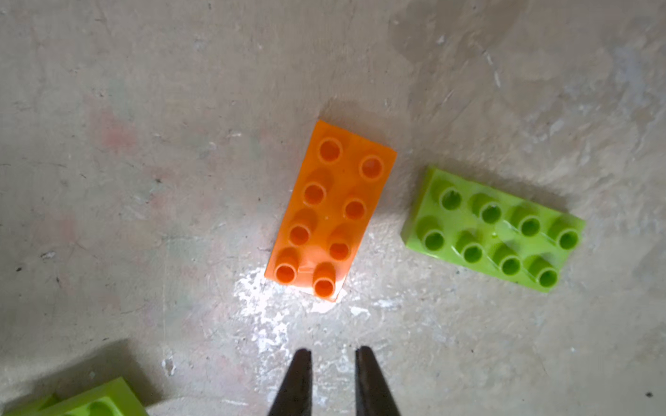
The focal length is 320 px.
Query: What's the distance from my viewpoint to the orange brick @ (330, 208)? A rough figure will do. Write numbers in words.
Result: Twelve centimetres.
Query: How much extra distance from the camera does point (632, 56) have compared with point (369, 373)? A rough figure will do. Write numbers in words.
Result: Three centimetres.
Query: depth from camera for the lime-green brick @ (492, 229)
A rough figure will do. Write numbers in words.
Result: Thirteen centimetres.
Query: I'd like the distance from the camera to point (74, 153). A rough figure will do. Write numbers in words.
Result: Twelve centimetres.
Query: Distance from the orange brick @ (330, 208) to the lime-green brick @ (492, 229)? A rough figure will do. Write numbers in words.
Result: Six centimetres.
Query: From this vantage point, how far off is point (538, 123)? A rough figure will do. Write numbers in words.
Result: Twelve centimetres.
